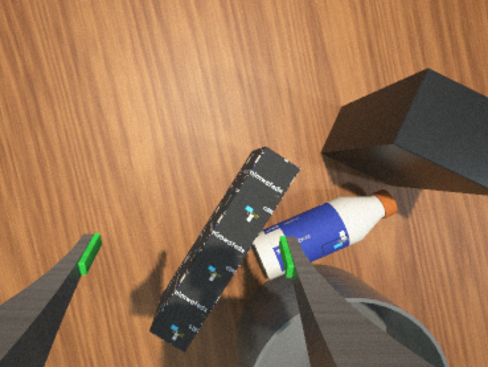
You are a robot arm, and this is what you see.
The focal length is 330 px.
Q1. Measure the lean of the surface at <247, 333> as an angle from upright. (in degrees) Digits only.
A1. 1

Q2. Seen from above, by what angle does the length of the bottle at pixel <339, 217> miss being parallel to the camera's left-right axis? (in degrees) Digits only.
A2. 23

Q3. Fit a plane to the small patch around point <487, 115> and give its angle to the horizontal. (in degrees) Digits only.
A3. 0

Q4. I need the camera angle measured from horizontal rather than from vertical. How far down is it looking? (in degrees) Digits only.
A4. 83

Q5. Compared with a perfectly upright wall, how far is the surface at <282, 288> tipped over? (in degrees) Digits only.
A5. 0

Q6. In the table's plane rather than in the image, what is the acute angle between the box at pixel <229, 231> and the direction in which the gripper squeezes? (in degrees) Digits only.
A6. 59

